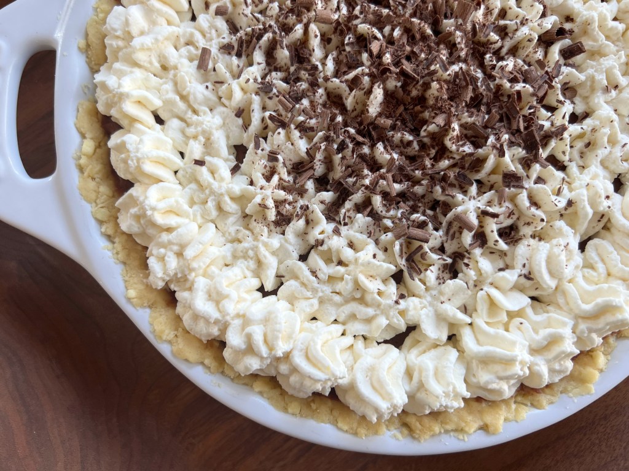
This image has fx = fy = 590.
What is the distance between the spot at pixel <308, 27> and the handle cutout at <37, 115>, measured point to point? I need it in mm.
~114 millimeters.
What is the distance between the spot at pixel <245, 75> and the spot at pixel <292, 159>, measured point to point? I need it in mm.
~31 millimeters.
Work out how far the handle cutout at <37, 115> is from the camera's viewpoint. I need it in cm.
~23.0 centimeters.
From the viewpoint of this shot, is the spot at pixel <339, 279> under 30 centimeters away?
Yes.
